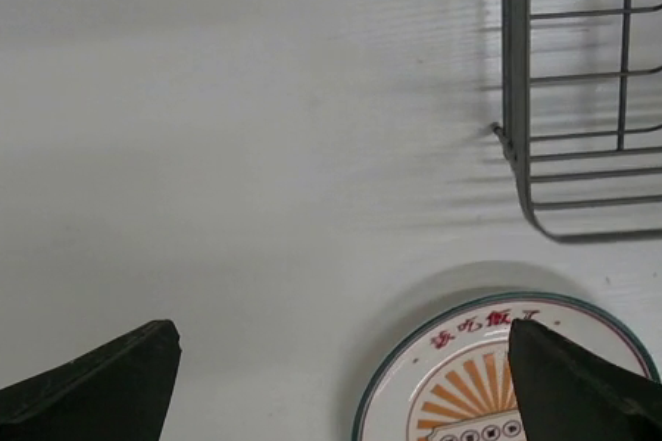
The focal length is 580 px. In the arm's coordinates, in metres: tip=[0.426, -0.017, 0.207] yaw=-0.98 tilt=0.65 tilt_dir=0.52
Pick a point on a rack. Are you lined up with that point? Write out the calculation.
Rack: pixel (518, 69)
Going straight down, the gripper lands at: (333, 217)
Offset right in the image ≈ 0.070 m
Offset up in the image ≈ 0.071 m
Image right, in the arm's axes = (cos(yaw), sin(yaw)) = (cos(-0.98), sin(-0.98)) = (0.557, -0.830)
Image up, in the arm's axes = (-sin(yaw), cos(yaw)) = (0.830, 0.557)
Move = offset right × image right + offset up × image up = 0.070 × (0.557, -0.830) + 0.071 × (0.830, 0.557) = (0.098, -0.019) m
Target = tip + move = (0.426, -0.017) + (0.098, -0.019) = (0.524, -0.036) m
Length of the move = √(0.098² + (-0.019)²) = 0.100 m
Lined up (within 0.02 m)? 0.100 ≥ 0.02, so no
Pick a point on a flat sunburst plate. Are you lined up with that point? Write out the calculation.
Flat sunburst plate: pixel (461, 422)
Going straight down, the gripper lands at: (333, 217)
Offset right in the image ≈ 0.081 m
Offset up in the image ≈ -0.136 m
Image right, in the arm's axes = (cos(yaw), sin(yaw)) = (cos(-0.98), sin(-0.98)) = (0.557, -0.830)
Image up, in the arm's axes = (-sin(yaw), cos(yaw)) = (0.830, 0.557)
Move = offset right × image right + offset up × image up = 0.081 × (0.557, -0.830) + (-0.136) × (0.830, 0.557) = (-0.068, -0.143) m
Target = tip + move = (0.426, -0.017) + (-0.068, -0.143) = (0.358, -0.160) m
Length of the move = √((-0.068)² + (-0.143)²) = 0.158 m
Lined up (within 0.02 m)? 0.158 ≥ 0.02, so no
